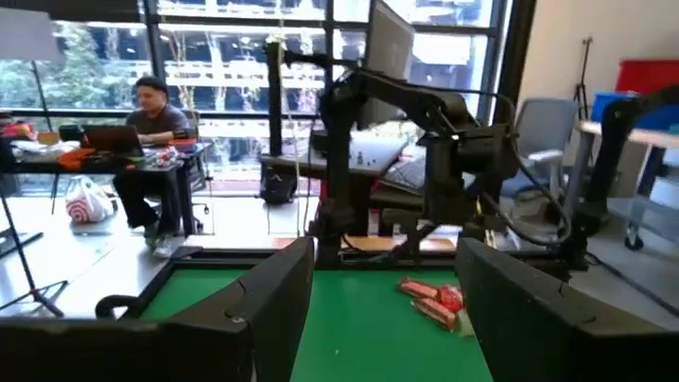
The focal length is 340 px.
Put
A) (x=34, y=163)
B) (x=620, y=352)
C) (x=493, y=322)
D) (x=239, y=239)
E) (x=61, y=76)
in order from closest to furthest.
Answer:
(x=620, y=352) < (x=493, y=322) < (x=239, y=239) < (x=34, y=163) < (x=61, y=76)

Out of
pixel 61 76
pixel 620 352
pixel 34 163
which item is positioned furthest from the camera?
pixel 61 76

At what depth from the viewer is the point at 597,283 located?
226.9 cm

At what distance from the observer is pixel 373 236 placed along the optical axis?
47.40 inches

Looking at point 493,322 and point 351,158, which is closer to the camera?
point 493,322

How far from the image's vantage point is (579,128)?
2370 millimetres

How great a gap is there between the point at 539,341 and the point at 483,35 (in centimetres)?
386.1

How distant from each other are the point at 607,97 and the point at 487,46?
148.3cm

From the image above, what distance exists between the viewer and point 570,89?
3.092 m

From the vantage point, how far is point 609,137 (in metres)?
0.733

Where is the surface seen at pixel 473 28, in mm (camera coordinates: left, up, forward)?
(-1266, 1603, 3292)

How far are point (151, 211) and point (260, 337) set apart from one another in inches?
112.00

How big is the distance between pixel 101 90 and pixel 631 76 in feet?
13.237

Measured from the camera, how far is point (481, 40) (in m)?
3.346

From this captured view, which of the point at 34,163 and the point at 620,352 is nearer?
the point at 620,352

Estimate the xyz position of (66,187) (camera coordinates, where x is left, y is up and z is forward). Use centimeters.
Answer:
(251.7, 6.3, 309.4)

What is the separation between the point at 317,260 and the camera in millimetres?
812

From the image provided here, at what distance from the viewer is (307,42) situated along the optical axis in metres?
3.214

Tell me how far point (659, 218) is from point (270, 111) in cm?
266.4

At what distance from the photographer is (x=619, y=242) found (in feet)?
9.087

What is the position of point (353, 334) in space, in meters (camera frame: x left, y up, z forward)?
(-0.020, -0.251, 0.612)

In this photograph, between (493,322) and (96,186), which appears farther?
(96,186)

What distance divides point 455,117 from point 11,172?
7.500 ft
